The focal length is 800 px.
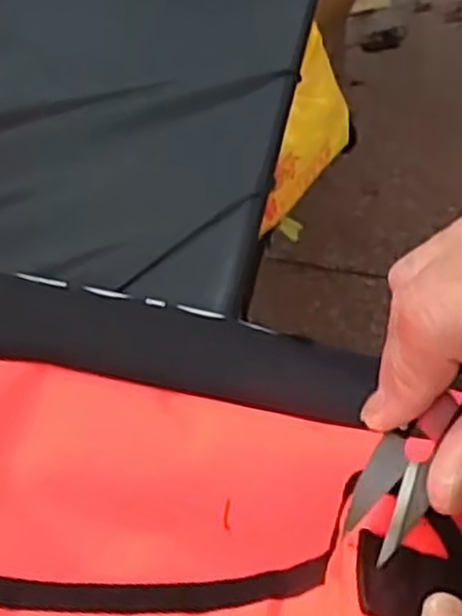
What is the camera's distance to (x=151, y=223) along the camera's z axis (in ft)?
1.264

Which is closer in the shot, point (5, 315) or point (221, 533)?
point (221, 533)

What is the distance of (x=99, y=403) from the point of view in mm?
315

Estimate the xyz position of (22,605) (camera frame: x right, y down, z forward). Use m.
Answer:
(-0.071, 0.101, 0.275)

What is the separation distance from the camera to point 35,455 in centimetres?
30.0

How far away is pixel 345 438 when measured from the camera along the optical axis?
0.315 m

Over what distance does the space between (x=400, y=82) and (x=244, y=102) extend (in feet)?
3.682

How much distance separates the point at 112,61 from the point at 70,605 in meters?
0.316

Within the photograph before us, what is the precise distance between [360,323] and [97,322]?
2.918 ft

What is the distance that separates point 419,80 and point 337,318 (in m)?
0.542

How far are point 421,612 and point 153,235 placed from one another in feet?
0.690

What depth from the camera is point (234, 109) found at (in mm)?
423

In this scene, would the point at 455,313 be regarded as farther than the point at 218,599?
No

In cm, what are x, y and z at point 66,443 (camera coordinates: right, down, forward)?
(-6.3, 5.2, 30.5)

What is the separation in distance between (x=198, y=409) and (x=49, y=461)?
61mm

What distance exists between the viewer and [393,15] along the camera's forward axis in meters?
1.576

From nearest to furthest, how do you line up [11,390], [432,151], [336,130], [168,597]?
[168,597]
[11,390]
[336,130]
[432,151]

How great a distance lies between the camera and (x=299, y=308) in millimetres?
1216

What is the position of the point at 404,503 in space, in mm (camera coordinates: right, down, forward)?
(51, 57, 237)

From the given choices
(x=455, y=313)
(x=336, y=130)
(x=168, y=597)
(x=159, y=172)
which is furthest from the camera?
(x=336, y=130)

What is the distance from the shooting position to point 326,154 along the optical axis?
82.0cm

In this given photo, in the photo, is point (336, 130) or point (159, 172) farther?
point (336, 130)

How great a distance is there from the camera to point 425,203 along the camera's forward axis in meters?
1.322
